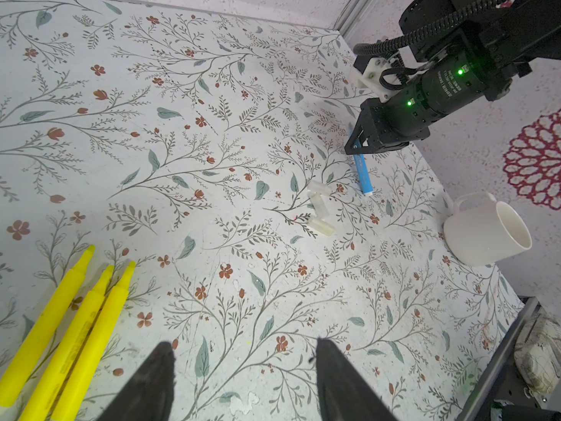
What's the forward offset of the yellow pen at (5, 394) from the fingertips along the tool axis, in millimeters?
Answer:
40 millimeters
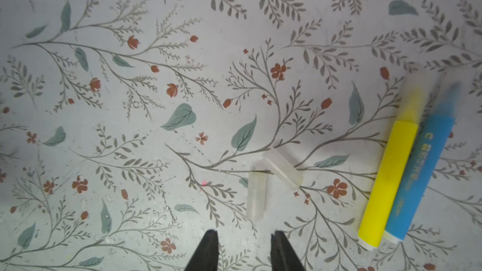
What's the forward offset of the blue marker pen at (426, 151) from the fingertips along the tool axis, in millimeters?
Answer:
64 millimeters
